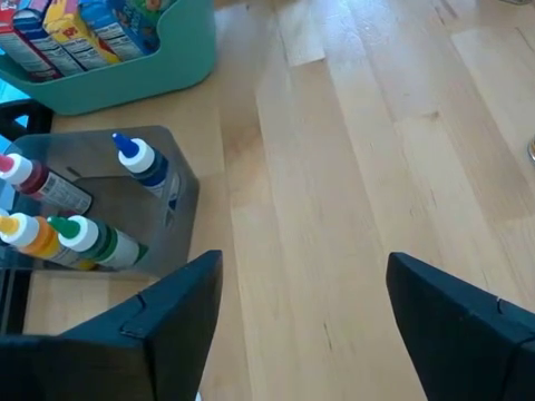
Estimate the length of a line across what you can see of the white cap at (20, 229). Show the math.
Real size ≈ 2.6 cm
Edge pixels: (13, 244), (27, 216)
Size in pixels = √((27 - 13)² + (244 - 216)²) = 31 px
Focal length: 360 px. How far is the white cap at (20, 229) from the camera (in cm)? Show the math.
Depth = focal length × real size / size in pixels = 360 × 2.6 / 31 = 30.2 cm
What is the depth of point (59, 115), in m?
0.50
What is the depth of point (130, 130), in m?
0.34
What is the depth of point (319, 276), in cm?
33.5
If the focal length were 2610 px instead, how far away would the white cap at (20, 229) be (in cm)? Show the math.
Depth = focal length × real size / size in pixels = 2610 × 2.6 / 31 = 218.9 cm
